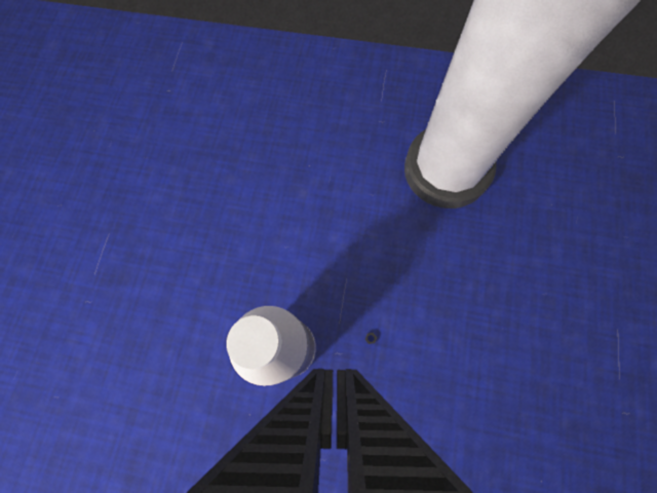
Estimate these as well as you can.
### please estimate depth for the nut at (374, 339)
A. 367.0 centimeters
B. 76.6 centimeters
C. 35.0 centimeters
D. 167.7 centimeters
C.

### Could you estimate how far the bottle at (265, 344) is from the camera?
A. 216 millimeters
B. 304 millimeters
A.

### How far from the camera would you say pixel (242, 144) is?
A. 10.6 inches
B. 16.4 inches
B.

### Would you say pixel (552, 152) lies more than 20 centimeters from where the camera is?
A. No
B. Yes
B.

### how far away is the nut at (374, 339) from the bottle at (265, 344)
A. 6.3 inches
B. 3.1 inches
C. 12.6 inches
A.

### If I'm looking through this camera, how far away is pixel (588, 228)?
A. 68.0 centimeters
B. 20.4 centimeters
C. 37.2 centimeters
C.

